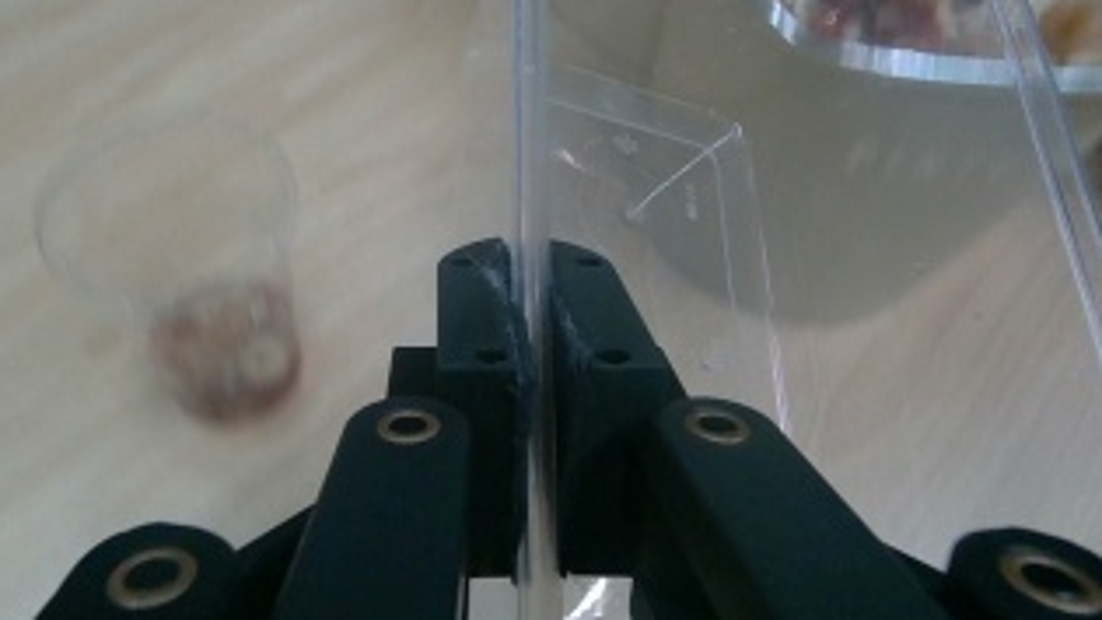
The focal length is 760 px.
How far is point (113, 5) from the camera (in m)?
0.408
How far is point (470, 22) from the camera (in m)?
0.404
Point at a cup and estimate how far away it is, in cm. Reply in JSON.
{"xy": [166, 208], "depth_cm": 33.0}
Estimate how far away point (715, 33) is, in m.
0.252
